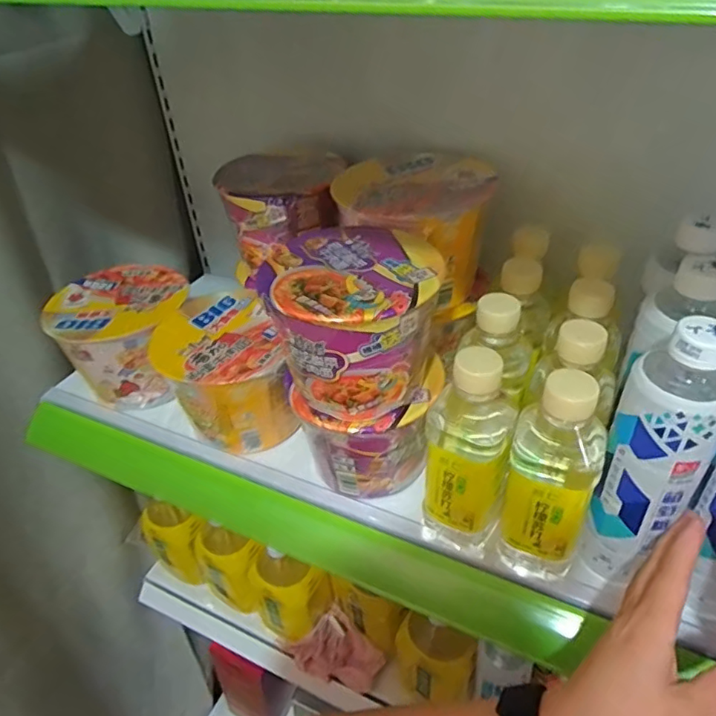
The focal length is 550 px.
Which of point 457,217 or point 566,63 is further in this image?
point 566,63

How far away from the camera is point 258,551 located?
75.4 centimetres

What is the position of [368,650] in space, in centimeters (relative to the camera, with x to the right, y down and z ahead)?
(1.4, 39.7, 74.8)

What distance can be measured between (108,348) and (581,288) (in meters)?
0.436

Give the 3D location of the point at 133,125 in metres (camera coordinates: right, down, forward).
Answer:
(-0.278, -0.287, 0.681)

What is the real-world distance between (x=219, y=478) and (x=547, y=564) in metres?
0.391

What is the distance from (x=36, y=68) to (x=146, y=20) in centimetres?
13.1

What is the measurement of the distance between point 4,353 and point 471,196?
1.828 ft

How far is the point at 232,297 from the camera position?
1.852ft

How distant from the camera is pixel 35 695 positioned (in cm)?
79.8

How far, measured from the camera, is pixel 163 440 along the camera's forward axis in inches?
22.12

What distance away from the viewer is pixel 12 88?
0.563 meters

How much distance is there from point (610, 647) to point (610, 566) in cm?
9.7

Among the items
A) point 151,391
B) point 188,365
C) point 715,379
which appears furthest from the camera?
point 151,391

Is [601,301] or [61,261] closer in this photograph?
[601,301]

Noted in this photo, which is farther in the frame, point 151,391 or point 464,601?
point 151,391

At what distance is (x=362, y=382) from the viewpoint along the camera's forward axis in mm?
392

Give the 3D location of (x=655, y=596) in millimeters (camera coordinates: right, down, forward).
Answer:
(175, 140, 323)

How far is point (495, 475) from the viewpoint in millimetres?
398

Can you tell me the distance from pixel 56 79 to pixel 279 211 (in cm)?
31.1

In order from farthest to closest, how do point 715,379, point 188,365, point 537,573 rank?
point 188,365 → point 537,573 → point 715,379

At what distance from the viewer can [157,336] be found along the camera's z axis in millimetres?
521

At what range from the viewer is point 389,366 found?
1.267 ft
